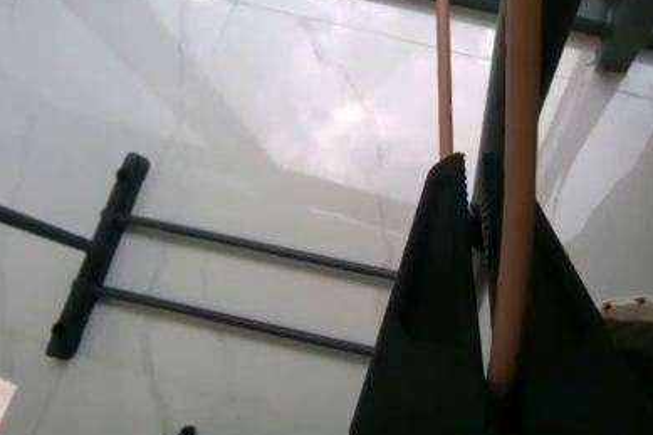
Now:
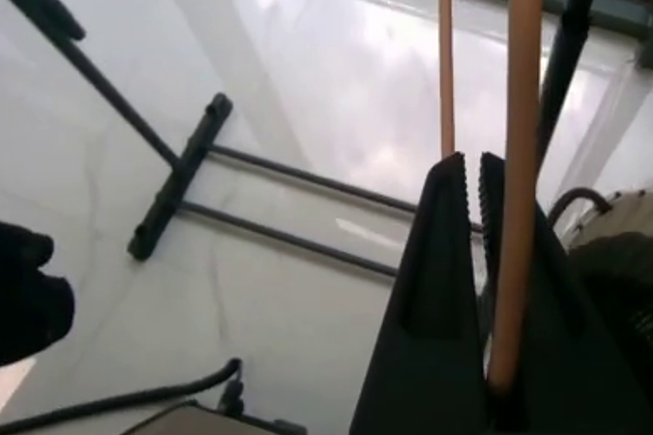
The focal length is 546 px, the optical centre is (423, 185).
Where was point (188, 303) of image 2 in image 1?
[127, 402]
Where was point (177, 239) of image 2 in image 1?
[103, 330]
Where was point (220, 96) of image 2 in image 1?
[132, 156]
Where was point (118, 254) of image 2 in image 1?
[38, 356]
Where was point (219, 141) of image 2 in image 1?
[137, 211]
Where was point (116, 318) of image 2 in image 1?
[49, 428]
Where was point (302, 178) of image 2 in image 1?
[237, 245]
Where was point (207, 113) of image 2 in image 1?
[119, 179]
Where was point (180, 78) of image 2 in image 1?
[85, 136]
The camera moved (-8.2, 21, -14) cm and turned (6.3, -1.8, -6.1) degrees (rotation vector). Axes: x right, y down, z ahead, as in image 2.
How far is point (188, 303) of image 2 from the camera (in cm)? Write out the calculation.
Same point in image 1: (127, 402)
Lens distortion: small
With the camera's turn undone = (127, 402) rotated by (-6.3, 1.8, 6.1) degrees = (110, 437)
Parallax in y = 437 − 303 = 134 px
Pixels from centre = 437 − 185 = 252 px
Depth = (focal length × move down − pixels from centre × move ahead) ÷ parallax = (546 × 21 − 252 × (-14)) ÷ 134 = (11466 − (-3528)) ÷ 134 = 14994 ÷ 134 = 111.9 cm
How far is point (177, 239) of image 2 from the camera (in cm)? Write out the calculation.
Same point in image 1: (103, 330)
Lens distortion: small
With the camera's turn undone = (103, 330) rotated by (-6.3, 1.8, 6.1) degrees = (99, 358)
Parallax in y = 358 − 239 = 119 px
Pixels from centre = 358 − 185 = 173 px
Depth = (focal length × move down − pixels from centre × move ahead) ÷ parallax = (546 × 21 − 173 × (-14)) ÷ 119 = (11466 − (-2422)) ÷ 119 = 13888 ÷ 119 = 116.7 cm
